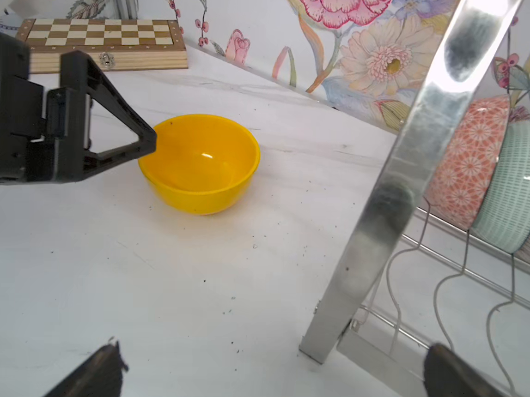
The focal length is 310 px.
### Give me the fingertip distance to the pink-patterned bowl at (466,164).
It measures 22.8 cm.

